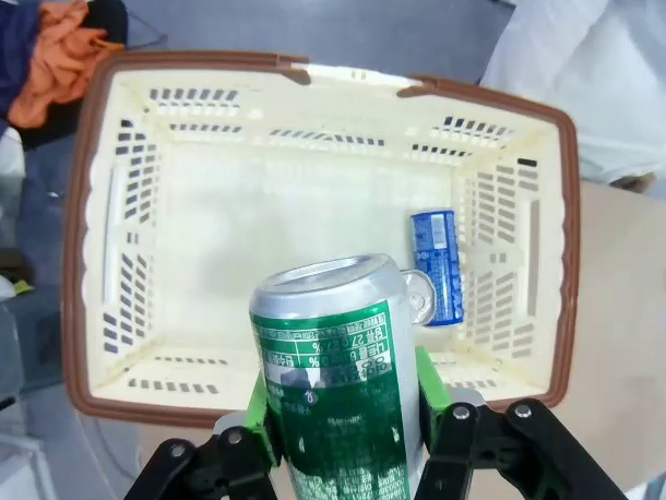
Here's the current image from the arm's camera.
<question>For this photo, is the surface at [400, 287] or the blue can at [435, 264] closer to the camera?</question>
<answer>It's the surface at [400, 287].</answer>
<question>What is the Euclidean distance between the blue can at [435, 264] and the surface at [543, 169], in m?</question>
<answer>Roughly 0.163 meters.</answer>
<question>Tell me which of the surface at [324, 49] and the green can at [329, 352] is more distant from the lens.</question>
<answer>The more distant is the surface at [324, 49].</answer>
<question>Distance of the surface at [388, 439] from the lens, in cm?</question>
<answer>10.9 centimeters or so.</answer>
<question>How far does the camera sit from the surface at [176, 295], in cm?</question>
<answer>Around 40.4 centimeters.</answer>
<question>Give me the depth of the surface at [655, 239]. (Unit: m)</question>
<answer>Around 0.567 meters.</answer>
